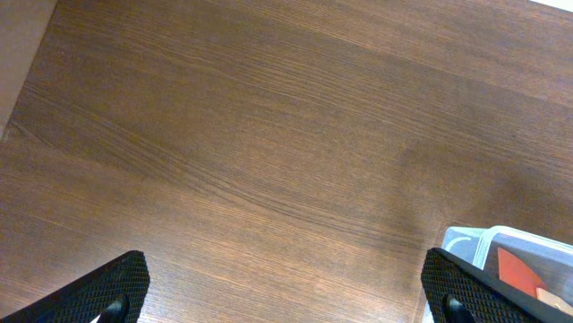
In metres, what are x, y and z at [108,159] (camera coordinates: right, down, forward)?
(-0.256, -0.005, 0.411)

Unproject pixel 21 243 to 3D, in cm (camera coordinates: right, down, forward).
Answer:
(-36.7, 11.1, 39.6)

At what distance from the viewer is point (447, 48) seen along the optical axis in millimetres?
433

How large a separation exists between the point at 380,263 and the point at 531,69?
1.199 feet

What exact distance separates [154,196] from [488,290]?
41.2 cm

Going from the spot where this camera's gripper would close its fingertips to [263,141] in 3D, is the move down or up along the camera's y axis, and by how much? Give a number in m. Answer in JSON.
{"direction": "up", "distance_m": 0.064}

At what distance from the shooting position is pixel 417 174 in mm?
410

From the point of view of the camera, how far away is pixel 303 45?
43.2 cm

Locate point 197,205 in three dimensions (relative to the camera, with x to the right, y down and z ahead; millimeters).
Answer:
(-127, 59, 404)

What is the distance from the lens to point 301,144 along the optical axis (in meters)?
0.414

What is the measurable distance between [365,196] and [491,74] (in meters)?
0.263

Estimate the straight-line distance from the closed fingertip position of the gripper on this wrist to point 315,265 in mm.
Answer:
320

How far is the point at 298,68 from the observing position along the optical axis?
42.8 centimetres

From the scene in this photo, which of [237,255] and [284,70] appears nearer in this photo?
[237,255]

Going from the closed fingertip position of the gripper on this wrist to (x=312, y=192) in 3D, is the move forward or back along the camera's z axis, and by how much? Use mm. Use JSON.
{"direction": "forward", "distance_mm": 311}

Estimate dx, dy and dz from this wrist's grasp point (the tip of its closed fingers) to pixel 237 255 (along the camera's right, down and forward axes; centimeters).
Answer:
(-6.8, 9.2, 30.1)

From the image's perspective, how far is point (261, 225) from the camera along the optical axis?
15.79 inches

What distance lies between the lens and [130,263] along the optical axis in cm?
8.5

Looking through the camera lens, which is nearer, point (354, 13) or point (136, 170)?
point (136, 170)

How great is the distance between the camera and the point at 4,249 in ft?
1.295

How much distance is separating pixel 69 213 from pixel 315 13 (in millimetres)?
458

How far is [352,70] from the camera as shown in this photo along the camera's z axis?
16.84 inches

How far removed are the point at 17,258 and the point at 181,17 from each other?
410mm

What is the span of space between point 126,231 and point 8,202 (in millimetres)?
172

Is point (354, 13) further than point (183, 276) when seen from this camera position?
Yes
